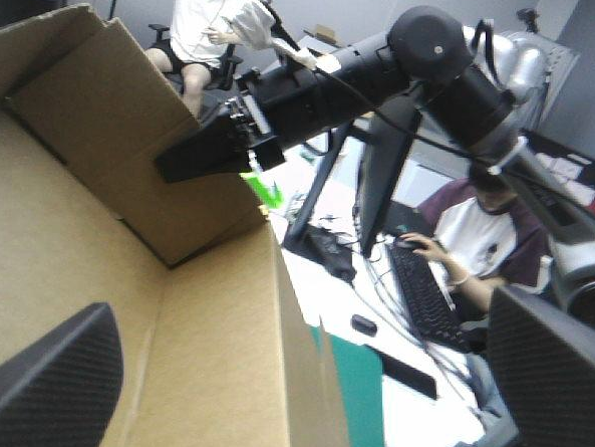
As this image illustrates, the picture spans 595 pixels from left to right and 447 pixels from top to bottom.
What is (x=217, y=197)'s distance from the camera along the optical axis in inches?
15.75

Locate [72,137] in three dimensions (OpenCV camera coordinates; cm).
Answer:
(-16.0, -6.2, 35.3)

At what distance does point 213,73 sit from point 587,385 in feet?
12.751

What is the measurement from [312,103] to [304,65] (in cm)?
2.9

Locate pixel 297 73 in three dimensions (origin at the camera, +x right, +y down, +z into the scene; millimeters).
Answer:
(0, -115, 377)

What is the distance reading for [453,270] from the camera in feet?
4.628

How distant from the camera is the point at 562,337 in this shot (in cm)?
9.2

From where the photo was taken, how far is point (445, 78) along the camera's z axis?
0.389 meters

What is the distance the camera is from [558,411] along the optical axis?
9.4 centimetres

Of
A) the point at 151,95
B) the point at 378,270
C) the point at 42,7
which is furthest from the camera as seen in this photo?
the point at 42,7

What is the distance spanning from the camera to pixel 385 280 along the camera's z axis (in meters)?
1.245

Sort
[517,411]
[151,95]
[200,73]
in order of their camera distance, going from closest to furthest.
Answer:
1. [517,411]
2. [151,95]
3. [200,73]

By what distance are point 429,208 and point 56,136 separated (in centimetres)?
163.4

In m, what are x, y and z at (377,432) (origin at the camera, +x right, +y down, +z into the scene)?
(0.109, 0.284, 0.696)

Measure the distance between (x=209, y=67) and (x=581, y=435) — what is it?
385.2 cm

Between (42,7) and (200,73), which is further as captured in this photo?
(200,73)

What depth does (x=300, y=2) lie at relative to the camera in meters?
4.070

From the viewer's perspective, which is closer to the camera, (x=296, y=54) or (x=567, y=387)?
(x=567, y=387)

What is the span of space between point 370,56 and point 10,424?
35.9cm

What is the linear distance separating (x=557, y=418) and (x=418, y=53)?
1.087ft

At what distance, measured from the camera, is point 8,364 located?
9.0 cm

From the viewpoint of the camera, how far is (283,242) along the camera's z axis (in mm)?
1307

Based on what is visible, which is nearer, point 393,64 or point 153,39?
point 393,64
